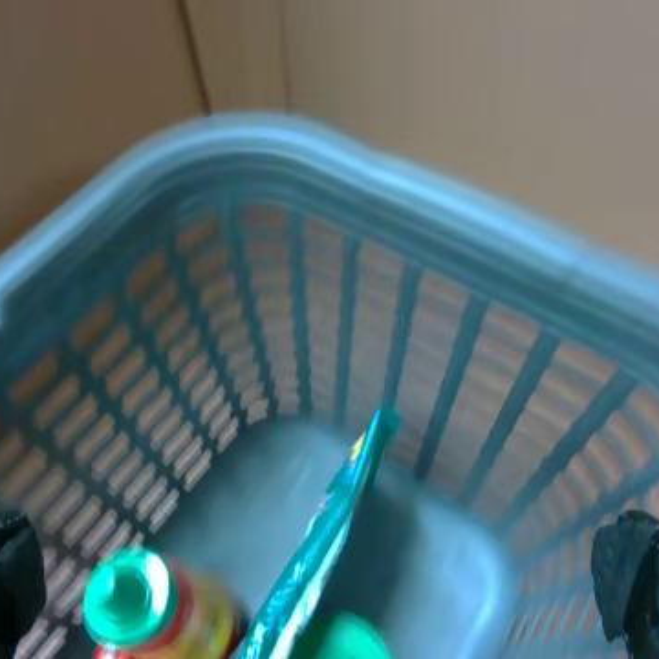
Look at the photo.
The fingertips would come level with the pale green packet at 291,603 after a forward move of 125 millimetres.
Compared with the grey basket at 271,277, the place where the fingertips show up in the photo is lower.
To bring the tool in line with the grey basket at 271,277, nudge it left.
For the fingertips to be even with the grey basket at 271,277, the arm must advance 253 millimetres.
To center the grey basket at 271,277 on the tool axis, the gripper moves 32 millimetres to the left and 52 millimetres down.
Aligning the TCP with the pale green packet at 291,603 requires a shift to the left.
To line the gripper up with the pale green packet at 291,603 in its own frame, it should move 16 millimetres to the left and 168 millimetres down.
